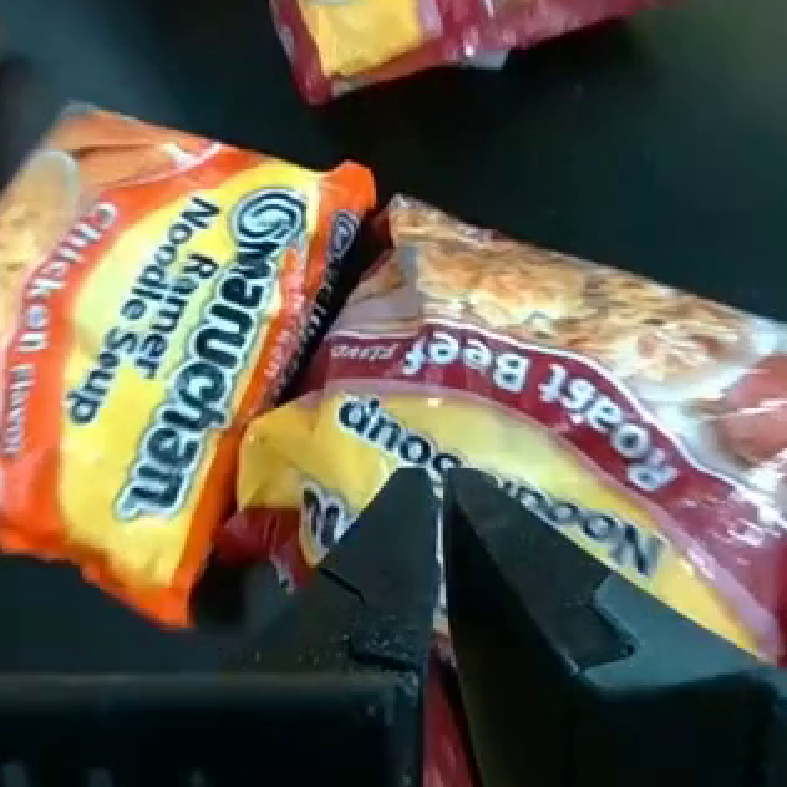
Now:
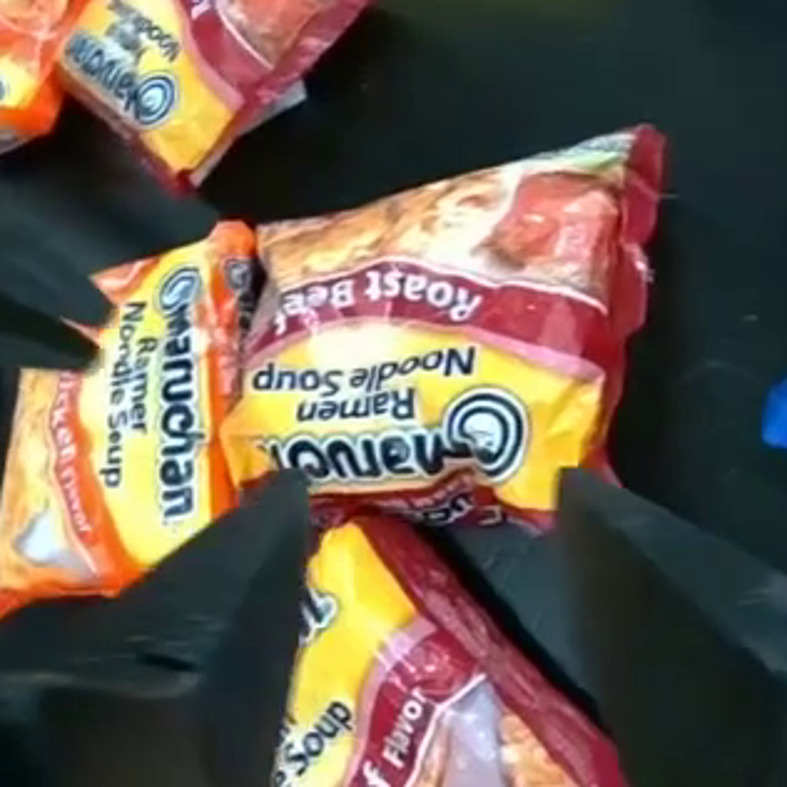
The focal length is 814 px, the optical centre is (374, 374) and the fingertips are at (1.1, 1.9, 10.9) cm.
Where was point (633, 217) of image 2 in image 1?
out of view
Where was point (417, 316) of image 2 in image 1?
[591, 452]
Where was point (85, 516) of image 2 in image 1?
[23, 437]
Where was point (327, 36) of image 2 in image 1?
[568, 18]
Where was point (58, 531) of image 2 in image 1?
out of view
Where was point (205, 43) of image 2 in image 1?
out of view
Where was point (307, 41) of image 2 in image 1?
[546, 9]
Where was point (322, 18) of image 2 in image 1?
out of view
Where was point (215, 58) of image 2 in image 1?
out of view
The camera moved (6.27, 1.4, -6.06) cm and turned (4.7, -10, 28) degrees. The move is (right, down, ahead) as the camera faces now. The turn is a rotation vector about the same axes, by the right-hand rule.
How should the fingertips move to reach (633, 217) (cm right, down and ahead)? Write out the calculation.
Same point in image 1: out of view, so can't triangulate
Estimated depth ≈ 20.7 cm
Right of the camera = (x − centre x) × depth ÷ focal length = (633 − 374) × 20.7 ÷ 814 = 6.6 cm
Down from the camera = (y − centre y) × depth ÷ focal length = (217 − 374) × 20.7 ÷ 814 = -4.0 cm
From the fingertips = (right, down, depth) − fingertips = (6.6, -4.0, 20.7) − (1.1, 1.9, 10.9) = (5.5, -5.9, 9.8) cm
Is that point where the fingertips would close? no
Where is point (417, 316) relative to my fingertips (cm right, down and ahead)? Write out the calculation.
Same point in image 1: (591, 452)
Lens distortion: small
With the camera's turn undone = (591, 452) rotated by (-4.7, 10, -28) degrees = (778, 369)
Disparity in x = 778 − 417 = 361 px
Pixels from centre = 778 − 374 = 404 px
Depth = (focal length × move right − pixels from centre × move ahead) ÷ disparity = (814 × 6.27 − 404 × (-6.06)) ÷ 361 = (5103.78 − (-2448.24)) ÷ 361 = 7552.02 ÷ 361 = 20.9 cm
Right of the camera = (x − centre x) × depth ÷ focal length = (417 − 374) × 20.9 ÷ 814 = 1.1 cm
Down from the camera = (y − centre y) × depth ÷ focal length = (316 − 374) × 20.9 ÷ 814 = -1.5 cm
From the fingertips = (right, down, depth) − fingertips = (1.1, -1.5, 20.9) − (1.1, 1.9, 10.9) = (0.0, -3.4, 10.0) cm
Is that point where the fingertips would close? no
